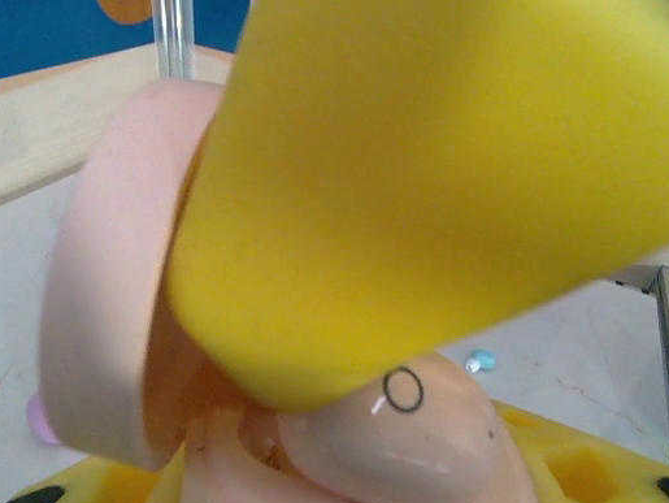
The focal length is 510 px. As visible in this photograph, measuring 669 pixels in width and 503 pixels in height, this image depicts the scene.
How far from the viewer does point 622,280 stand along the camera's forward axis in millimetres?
646

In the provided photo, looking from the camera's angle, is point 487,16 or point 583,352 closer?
point 487,16

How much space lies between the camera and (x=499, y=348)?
0.472 meters

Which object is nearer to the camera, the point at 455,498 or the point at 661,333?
the point at 455,498

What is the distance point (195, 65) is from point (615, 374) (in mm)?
696

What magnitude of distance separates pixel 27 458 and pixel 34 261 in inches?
8.92

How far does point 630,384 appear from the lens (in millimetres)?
451

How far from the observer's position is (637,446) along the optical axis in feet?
1.297

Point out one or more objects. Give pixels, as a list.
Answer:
- pink earbud [409, 436]

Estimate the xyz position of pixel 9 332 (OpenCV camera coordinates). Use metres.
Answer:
(-0.269, 0.067, 0.431)

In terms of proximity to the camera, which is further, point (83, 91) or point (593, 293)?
point (83, 91)

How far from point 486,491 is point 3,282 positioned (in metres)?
0.532

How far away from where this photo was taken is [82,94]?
0.665 m

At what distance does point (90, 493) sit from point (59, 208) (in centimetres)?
60.4

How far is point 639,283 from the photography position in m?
0.638

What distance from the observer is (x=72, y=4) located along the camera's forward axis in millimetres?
609

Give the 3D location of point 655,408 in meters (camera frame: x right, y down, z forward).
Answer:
(0.277, 0.136, 0.431)

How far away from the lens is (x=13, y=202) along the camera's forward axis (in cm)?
59.3
